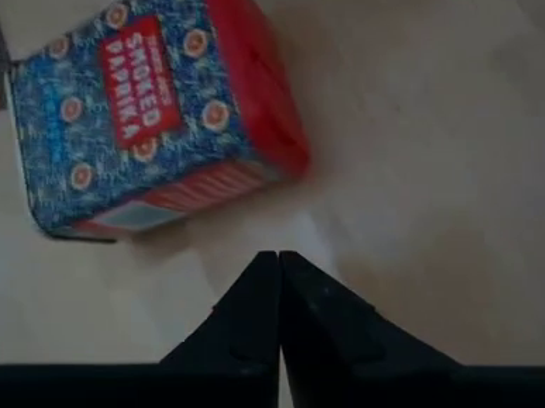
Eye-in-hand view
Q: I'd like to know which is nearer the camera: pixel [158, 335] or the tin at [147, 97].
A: Pretty sure it's the tin at [147, 97].
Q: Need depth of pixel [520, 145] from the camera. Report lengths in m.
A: About 0.141 m.
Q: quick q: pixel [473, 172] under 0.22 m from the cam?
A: Yes
